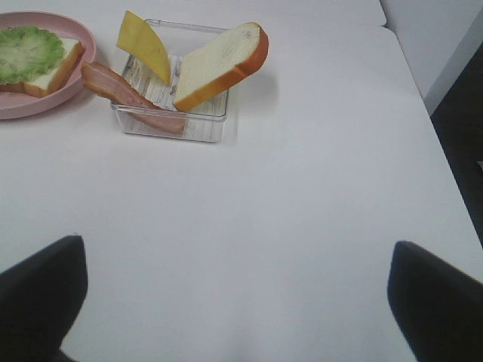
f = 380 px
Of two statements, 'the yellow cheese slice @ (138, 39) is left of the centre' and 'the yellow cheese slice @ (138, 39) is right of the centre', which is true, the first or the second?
The first
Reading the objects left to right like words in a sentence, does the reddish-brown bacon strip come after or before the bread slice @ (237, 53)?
Before
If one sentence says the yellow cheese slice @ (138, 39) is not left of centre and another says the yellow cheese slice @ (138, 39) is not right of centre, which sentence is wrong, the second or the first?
The first
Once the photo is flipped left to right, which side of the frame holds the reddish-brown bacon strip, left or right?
Right
